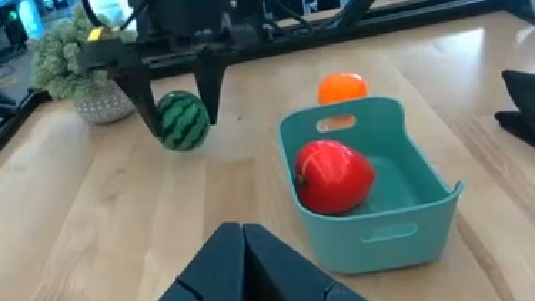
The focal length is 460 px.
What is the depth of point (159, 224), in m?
0.413
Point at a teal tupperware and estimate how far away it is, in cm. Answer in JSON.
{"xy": [390, 234], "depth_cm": 28.4}
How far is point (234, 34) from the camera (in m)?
0.469
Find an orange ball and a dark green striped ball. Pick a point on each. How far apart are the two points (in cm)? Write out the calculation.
Orange ball: at (343, 86), depth ≈ 48.4 cm
Dark green striped ball: at (184, 111), depth ≈ 45.9 cm
Gap in the image plane ≈ 16.8 cm
Depth gap = 48.4 − 45.9 = 2.5 cm
Total distance = √(gap in the image plane² + depth gap²) = √(16.8² + 2.5²) = 17.0 cm
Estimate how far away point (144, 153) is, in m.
0.532
